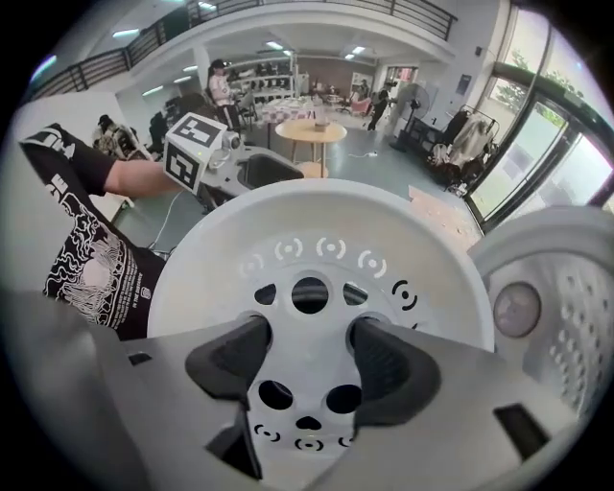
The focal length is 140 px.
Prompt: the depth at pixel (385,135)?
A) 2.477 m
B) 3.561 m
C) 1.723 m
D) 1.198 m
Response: B

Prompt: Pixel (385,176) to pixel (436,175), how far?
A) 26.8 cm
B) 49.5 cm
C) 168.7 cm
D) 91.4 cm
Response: C

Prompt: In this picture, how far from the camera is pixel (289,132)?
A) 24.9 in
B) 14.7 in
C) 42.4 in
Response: C

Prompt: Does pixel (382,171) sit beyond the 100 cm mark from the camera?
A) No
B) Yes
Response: B

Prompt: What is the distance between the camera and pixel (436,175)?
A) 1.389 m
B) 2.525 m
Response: B

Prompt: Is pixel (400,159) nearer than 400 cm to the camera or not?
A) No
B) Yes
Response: B

